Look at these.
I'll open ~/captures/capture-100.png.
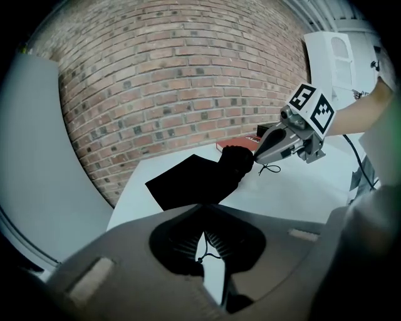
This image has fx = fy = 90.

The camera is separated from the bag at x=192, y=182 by 11.2 in.
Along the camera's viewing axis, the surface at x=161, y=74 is 13.2 in out.
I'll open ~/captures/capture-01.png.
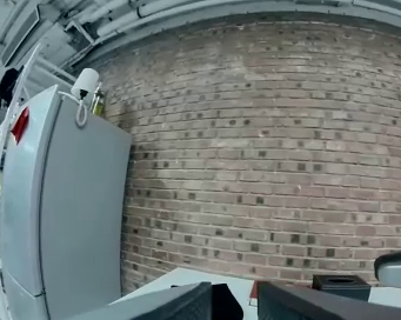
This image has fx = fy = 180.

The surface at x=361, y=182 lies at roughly 25.1 in from the camera.
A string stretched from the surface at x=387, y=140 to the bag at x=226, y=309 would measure 43.1 in.
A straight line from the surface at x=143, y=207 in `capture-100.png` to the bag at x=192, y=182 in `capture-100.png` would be 6.4 in long.
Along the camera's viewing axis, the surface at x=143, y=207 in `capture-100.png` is 8.9 in out.
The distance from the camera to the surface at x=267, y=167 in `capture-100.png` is 11.8 in.
